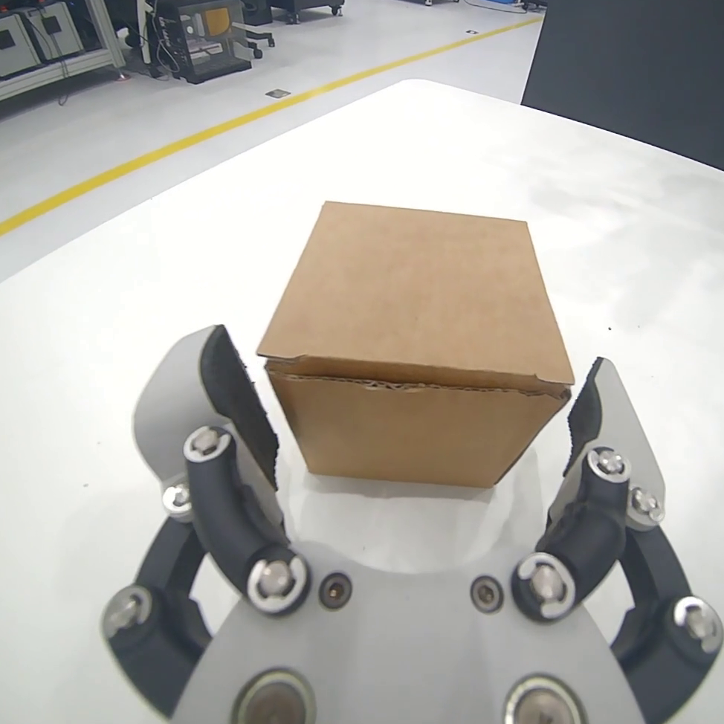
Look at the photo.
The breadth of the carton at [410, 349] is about 3.3 inches.
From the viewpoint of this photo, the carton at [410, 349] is 3.8 inches away.
